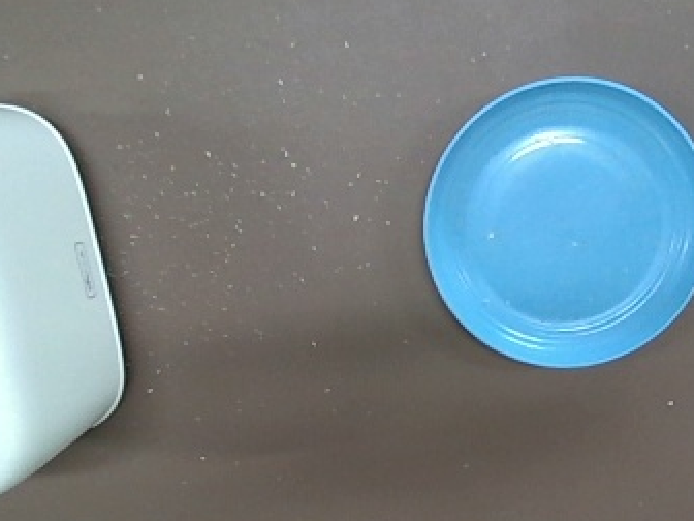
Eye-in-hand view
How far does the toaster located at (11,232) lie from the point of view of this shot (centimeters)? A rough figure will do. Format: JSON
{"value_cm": 47}
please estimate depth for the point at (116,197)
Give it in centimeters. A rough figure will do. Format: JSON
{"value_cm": 58}
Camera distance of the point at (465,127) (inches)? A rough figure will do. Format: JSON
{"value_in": 21}
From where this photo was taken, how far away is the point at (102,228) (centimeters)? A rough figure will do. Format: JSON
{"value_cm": 59}
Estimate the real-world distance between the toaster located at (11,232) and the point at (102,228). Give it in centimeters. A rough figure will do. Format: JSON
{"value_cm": 12}
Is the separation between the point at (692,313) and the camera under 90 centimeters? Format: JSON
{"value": true}
